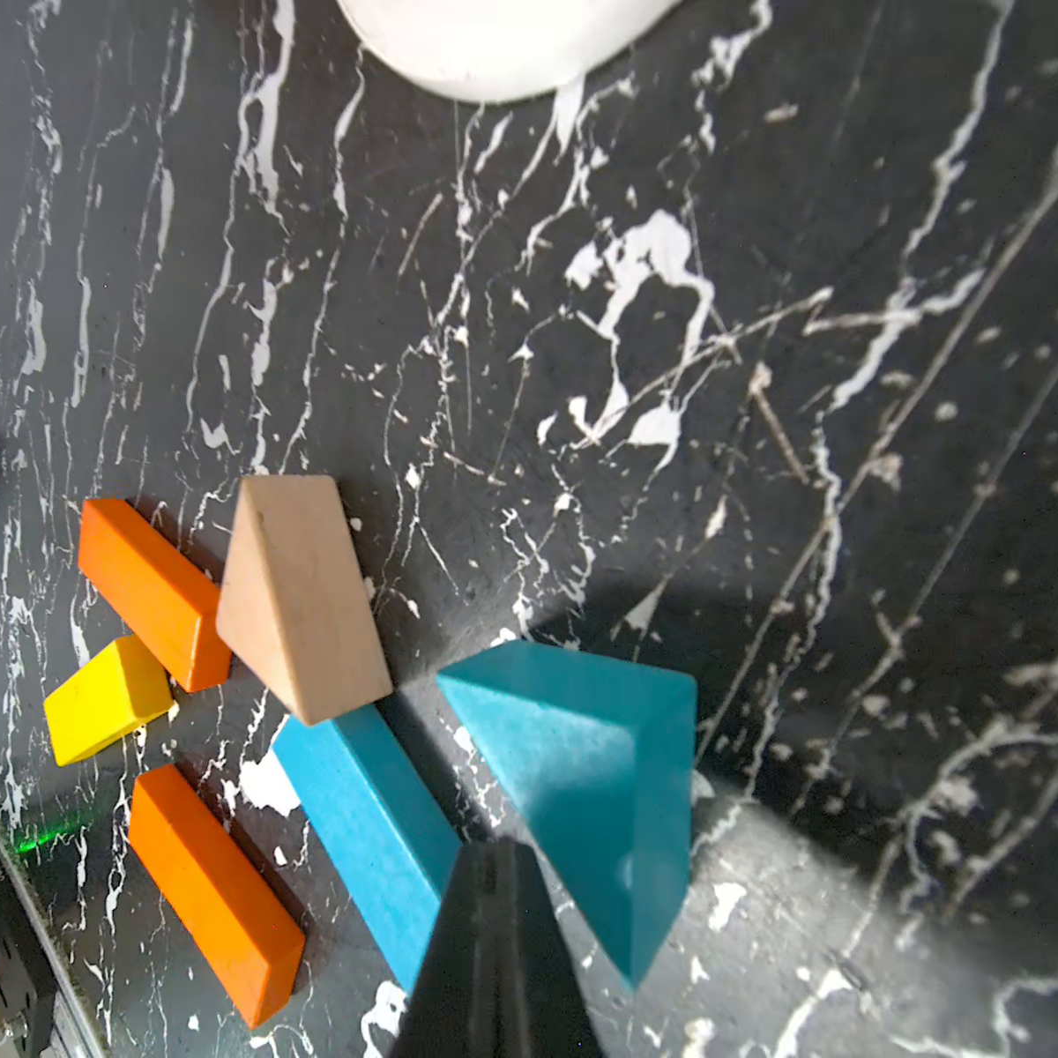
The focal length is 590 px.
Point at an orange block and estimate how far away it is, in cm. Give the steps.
Location: (228, 909)
Opposite edges: (142, 775), (288, 998)
Apparent span = sqrt((288 - 142)**2 + (998 - 775)**2) = 267 px
Actual span ~ 9.1 cm
Distance from the camera = focal length * actual span / apparent span = 590 * 9.1 / 267 = 20.1 cm
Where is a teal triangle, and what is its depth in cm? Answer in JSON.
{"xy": [581, 725], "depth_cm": 9.3}
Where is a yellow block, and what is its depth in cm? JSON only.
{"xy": [116, 696], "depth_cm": 22.5}
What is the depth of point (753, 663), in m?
0.106
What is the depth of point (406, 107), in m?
0.143
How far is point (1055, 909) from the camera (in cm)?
8.5
